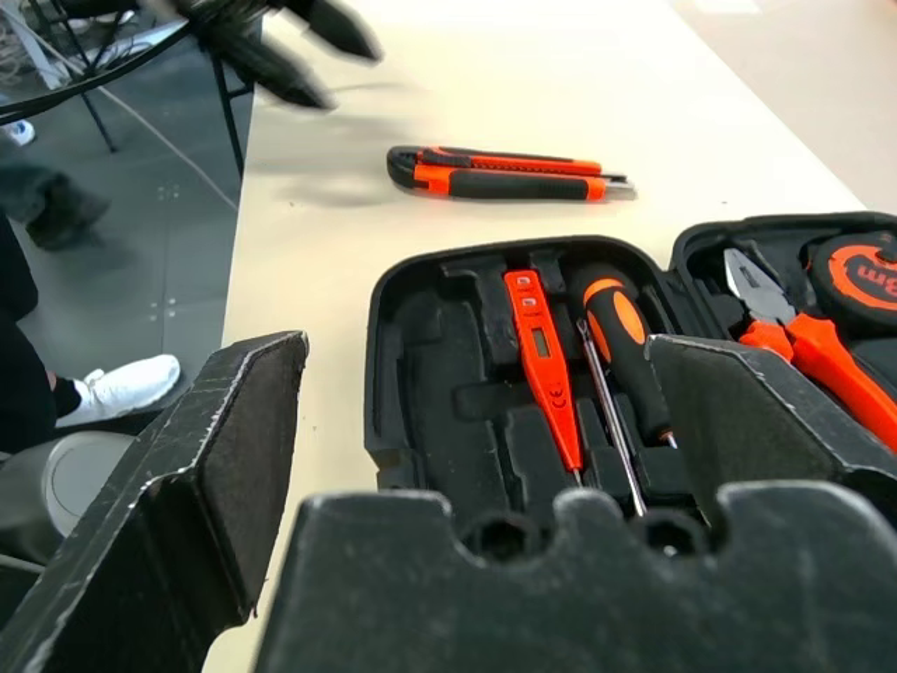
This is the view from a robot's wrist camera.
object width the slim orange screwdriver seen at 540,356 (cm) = 2
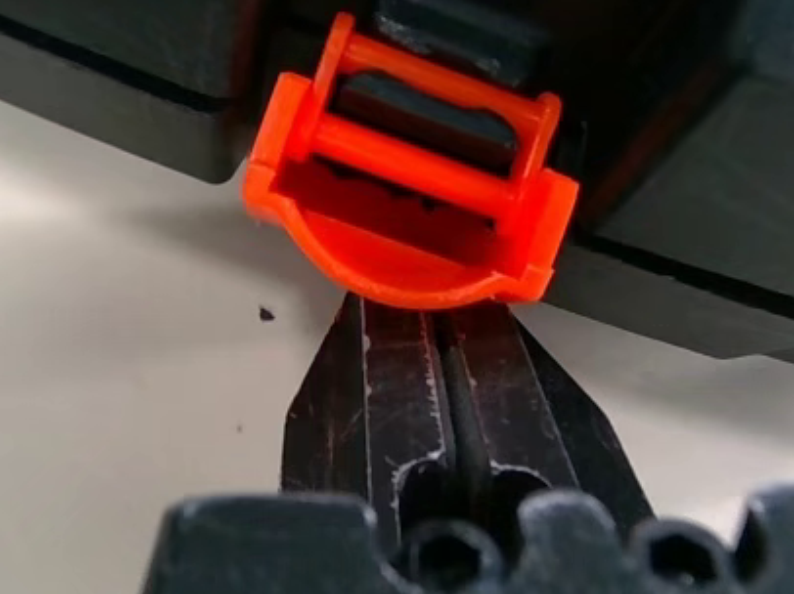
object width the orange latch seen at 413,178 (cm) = 3
